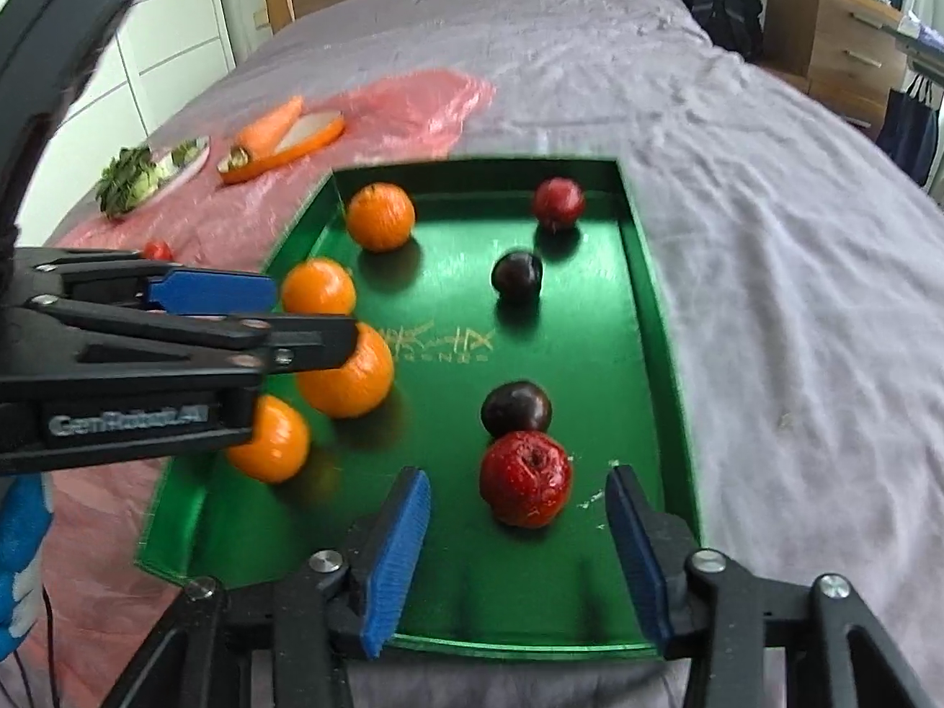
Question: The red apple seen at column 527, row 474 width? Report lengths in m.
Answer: approx. 0.032 meters

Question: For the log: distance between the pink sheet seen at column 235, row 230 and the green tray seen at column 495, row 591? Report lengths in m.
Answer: approx. 0.341 meters

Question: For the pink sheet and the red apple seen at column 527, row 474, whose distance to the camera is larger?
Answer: the pink sheet

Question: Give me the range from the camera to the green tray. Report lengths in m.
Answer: approx. 0.148 meters

